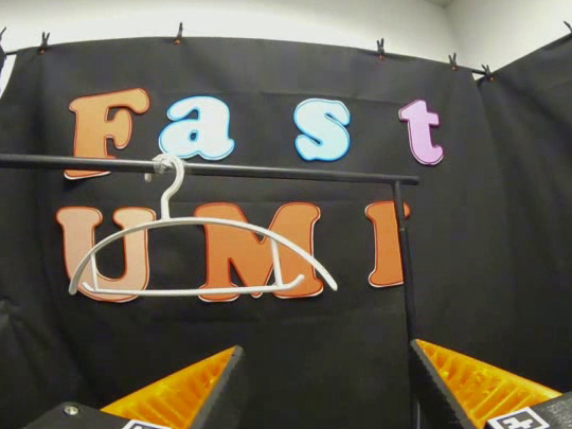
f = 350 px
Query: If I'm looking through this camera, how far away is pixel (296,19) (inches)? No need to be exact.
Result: 70
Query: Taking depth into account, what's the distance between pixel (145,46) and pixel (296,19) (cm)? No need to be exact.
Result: 116
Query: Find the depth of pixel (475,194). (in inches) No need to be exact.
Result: 48
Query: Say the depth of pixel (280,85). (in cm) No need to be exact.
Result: 112
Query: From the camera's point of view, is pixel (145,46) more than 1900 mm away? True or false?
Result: false
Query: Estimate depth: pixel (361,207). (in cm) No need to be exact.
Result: 110
